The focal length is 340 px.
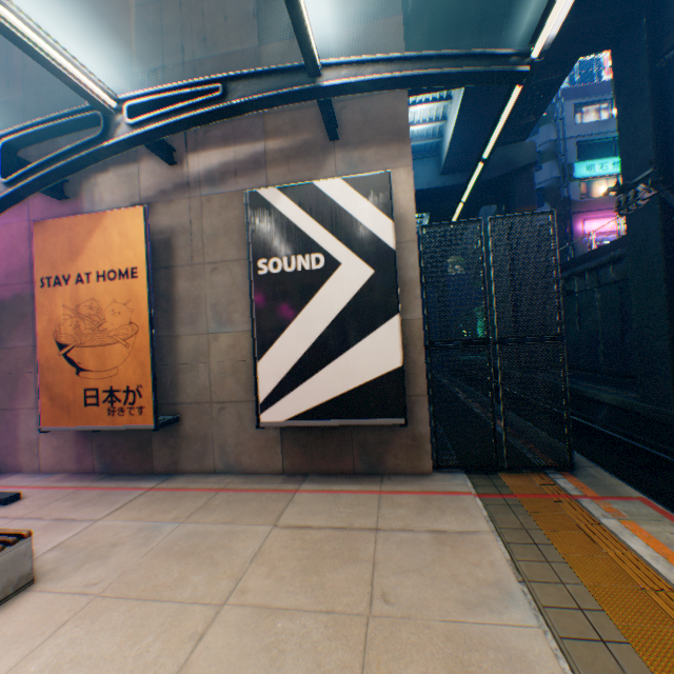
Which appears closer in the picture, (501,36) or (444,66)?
(444,66)

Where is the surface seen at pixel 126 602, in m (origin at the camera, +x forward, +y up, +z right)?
(3.56, -2.81, -2.22)

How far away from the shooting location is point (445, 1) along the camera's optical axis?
34.3ft

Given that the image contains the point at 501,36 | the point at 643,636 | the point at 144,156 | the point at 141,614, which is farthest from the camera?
the point at 501,36

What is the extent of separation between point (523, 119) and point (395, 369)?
2278cm

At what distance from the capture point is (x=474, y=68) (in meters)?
4.92

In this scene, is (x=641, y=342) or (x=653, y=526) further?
(x=641, y=342)

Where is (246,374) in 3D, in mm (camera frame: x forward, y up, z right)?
(7141, -792, -1908)

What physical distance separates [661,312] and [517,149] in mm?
17006

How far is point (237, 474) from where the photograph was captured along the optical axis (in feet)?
23.2

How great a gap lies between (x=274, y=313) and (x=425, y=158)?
22.2 metres

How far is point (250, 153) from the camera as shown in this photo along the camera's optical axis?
283 inches

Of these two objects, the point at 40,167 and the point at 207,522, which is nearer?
the point at 207,522

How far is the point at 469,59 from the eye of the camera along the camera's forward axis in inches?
197

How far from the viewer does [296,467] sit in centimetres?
694

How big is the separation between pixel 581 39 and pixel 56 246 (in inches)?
666

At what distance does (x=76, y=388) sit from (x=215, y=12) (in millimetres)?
8567

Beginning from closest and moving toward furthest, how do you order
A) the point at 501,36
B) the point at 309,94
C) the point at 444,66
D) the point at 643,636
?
the point at 643,636
the point at 444,66
the point at 309,94
the point at 501,36

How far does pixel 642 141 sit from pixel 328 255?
12.0 m

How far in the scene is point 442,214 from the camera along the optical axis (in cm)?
3075

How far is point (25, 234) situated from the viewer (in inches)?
320

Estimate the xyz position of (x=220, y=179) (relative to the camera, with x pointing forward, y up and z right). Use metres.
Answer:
(7.30, 3.41, -2.52)

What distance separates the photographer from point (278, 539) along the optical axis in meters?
4.57
